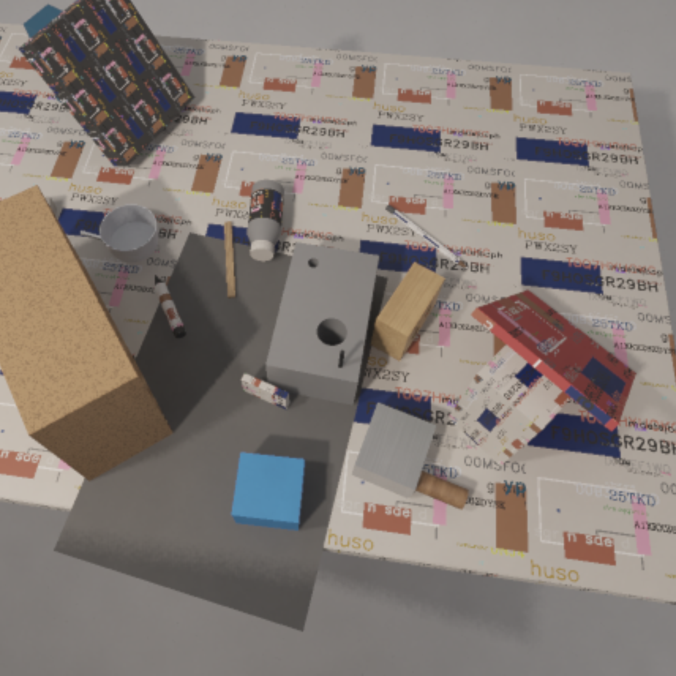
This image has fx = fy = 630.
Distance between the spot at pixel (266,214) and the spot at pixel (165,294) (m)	0.165m
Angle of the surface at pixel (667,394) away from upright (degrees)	90°
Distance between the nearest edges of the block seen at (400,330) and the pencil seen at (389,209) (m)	0.069m
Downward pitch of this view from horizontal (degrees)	65°
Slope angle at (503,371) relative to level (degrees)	0°
